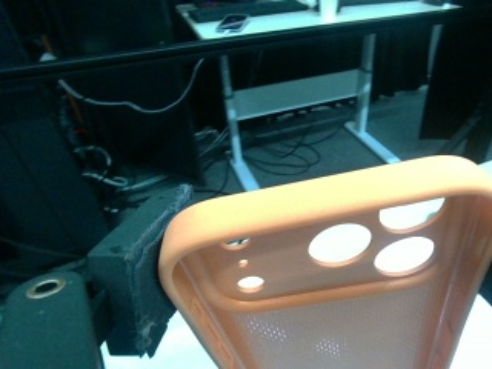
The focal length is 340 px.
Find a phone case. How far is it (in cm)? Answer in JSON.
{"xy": [339, 277], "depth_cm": 8.5}
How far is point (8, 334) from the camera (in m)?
0.050
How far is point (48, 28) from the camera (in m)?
1.164
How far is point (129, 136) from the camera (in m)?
1.390
